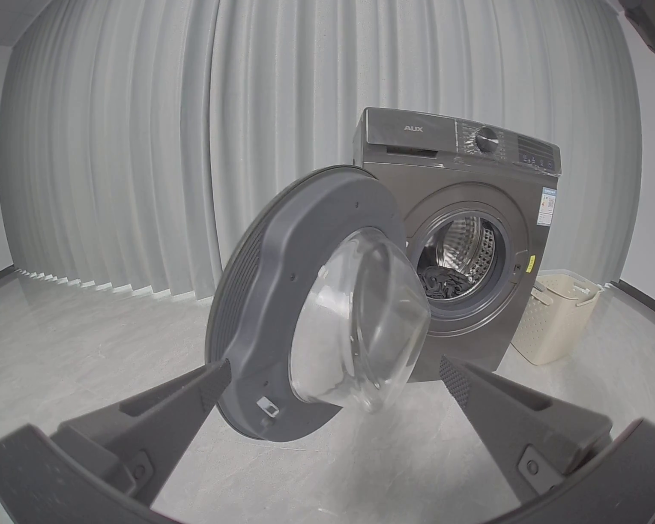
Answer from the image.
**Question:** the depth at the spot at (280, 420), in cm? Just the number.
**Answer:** 24.9

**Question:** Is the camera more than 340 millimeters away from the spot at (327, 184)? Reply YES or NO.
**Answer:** NO.

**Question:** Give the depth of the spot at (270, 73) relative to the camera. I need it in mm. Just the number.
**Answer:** 780

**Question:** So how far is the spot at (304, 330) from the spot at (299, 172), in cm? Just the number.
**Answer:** 85.0

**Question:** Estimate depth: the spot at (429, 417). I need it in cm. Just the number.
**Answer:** 59.2

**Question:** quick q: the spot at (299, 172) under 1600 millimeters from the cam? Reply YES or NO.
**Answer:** YES.

